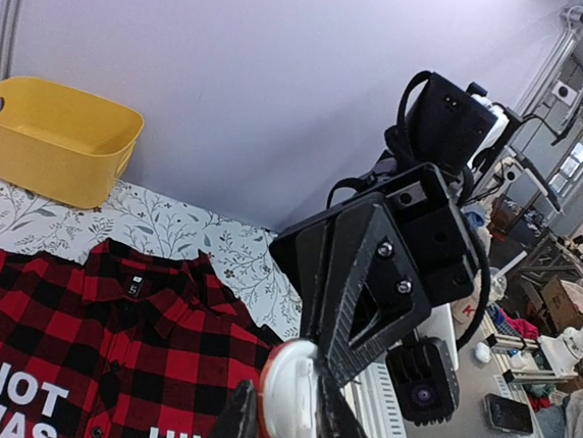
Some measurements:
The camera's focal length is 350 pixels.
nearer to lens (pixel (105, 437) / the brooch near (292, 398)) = The brooch near (292, 398)
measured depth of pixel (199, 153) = 656 millimeters
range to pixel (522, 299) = 2638 millimeters
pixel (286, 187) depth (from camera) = 711 millimeters
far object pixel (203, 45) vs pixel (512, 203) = Pixel (512, 203)
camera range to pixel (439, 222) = 159 millimeters
